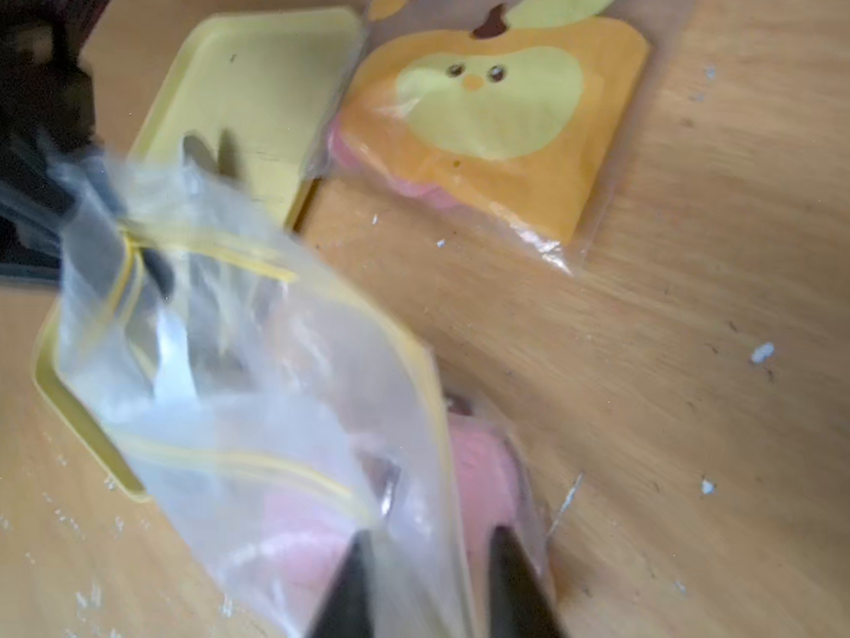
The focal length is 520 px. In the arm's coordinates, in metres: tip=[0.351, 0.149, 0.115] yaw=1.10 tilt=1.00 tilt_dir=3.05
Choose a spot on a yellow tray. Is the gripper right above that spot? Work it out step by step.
Yellow tray: pixel (254, 80)
Spot straight below the gripper: (572, 542)
Offset right in the picture ≈ -0.203 m
Offset up in the picture ≈ 0.282 m
Picture right, in the arm's axes = (cos(yaw), sin(yaw)) = (cos(1.10), sin(1.10)) = (0.454, 0.891)
Picture up, in the arm's axes = (-sin(yaw), cos(yaw)) = (-0.891, 0.454)
Move = offset right × picture right + offset up × picture up = -0.203 × (0.454, 0.891) + 0.282 × (-0.891, 0.454) = (-0.343, -0.053) m
Target = tip + move = (0.351, 0.149) + (-0.343, -0.053) = (0.008, 0.096) m
Length of the move = √((-0.343)² + (-0.053)²) = 0.347 m
Lined up (within 0.02 m)? 0.347 ≥ 0.02, so no
